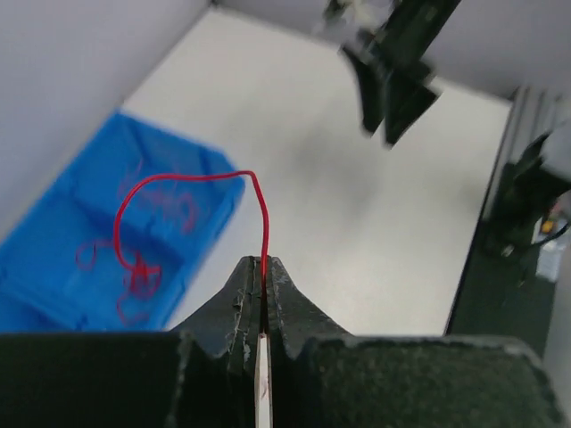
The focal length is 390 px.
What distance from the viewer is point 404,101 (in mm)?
442

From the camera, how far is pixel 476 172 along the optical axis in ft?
2.327

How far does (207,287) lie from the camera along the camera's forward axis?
600mm

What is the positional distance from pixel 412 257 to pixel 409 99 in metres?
0.283

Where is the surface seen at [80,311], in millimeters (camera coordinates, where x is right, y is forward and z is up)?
(-255, 468, -122)

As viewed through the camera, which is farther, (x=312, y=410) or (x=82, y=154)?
(x=82, y=154)

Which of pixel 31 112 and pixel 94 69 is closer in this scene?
pixel 31 112

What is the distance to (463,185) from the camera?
69.7 centimetres

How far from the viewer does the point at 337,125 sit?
2.473 ft

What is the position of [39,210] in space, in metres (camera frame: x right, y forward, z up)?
(-0.352, 0.535, 0.005)

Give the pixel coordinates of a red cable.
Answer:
[184, 177]

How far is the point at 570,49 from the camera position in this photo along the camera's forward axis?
0.721 m

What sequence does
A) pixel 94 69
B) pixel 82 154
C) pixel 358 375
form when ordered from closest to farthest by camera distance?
pixel 358 375 < pixel 82 154 < pixel 94 69

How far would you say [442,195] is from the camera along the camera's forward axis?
685 mm

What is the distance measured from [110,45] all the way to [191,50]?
18.8cm

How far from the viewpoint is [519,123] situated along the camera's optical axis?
0.765 m

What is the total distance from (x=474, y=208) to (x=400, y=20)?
14.62 inches

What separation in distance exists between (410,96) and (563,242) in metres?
0.418
